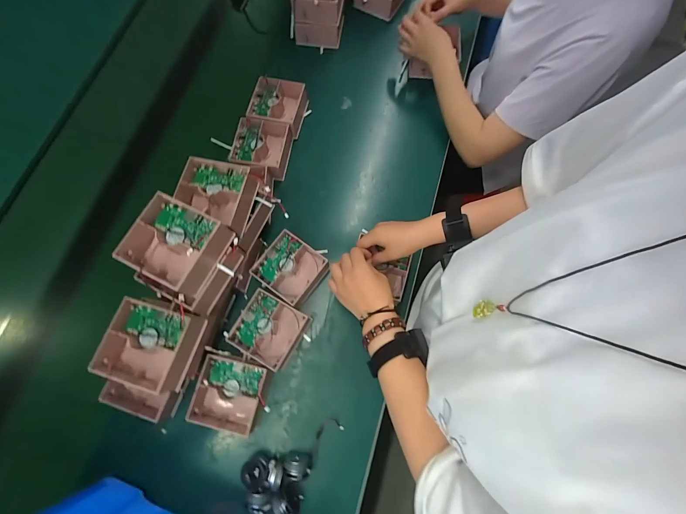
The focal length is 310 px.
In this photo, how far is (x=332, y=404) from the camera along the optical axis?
1.678 feet

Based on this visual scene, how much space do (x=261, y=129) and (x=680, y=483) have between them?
0.679m

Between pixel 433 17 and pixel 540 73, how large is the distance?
0.279m

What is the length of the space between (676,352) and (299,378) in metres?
0.474

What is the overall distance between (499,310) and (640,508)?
146 mm

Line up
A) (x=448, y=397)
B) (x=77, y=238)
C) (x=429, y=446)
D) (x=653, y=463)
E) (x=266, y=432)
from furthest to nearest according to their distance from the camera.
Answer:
(x=77, y=238), (x=266, y=432), (x=429, y=446), (x=448, y=397), (x=653, y=463)

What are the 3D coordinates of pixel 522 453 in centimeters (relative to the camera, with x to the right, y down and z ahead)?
(10.1, 11.1, 17.2)

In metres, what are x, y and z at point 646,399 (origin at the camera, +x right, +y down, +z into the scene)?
(0.140, 0.066, 0.141)

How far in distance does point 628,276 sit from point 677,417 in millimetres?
78

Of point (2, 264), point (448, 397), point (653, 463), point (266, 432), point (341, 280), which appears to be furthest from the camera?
point (2, 264)

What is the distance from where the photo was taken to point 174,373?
419mm

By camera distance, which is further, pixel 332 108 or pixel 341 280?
pixel 332 108

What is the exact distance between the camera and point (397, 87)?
2.333 ft

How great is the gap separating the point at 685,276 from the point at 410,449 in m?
0.259

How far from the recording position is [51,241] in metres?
0.734

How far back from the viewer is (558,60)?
45.1 centimetres

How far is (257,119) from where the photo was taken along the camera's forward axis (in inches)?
23.87

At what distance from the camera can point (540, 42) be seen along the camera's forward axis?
0.484 m

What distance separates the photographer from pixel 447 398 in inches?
9.49

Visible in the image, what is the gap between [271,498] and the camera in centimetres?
44.8

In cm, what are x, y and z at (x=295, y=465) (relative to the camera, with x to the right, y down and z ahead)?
(-7.1, 31.0, 45.3)

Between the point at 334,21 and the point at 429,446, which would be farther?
the point at 334,21

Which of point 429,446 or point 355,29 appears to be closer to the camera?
point 429,446
